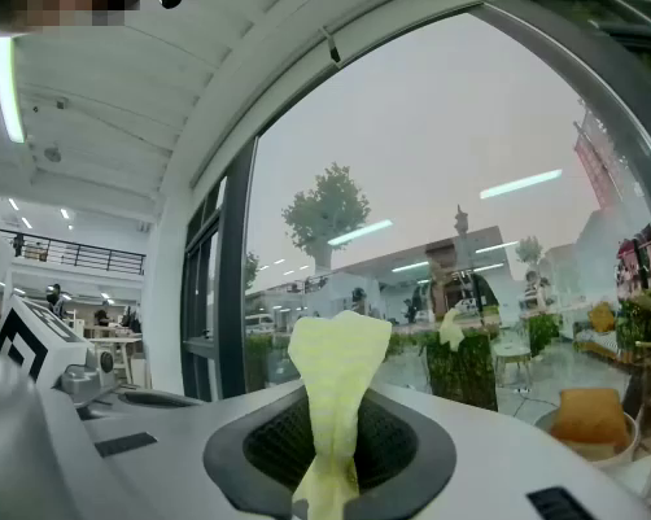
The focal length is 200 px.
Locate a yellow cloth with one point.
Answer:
[339, 353]

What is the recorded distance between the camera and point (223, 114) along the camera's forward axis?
124.0 centimetres

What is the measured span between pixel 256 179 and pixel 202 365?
1.449 m

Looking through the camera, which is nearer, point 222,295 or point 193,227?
point 222,295

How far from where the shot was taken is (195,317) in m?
1.350

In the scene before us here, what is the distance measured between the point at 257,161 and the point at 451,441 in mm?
1587

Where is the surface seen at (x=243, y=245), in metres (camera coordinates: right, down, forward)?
(-0.468, -0.085, 1.082)

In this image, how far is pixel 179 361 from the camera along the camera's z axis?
133.5cm

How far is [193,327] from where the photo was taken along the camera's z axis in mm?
1348

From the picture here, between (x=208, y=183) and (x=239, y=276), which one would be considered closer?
(x=239, y=276)

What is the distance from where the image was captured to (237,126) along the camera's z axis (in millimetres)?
1247

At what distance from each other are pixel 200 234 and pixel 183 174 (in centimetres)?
92.8

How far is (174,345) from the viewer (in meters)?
1.360

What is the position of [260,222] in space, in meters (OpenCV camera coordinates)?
(-0.394, -0.229, 1.157)

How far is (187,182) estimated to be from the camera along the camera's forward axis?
1.763 metres

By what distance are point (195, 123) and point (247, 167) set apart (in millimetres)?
735

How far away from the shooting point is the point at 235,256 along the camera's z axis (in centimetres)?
102.9

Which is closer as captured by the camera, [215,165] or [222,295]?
[222,295]
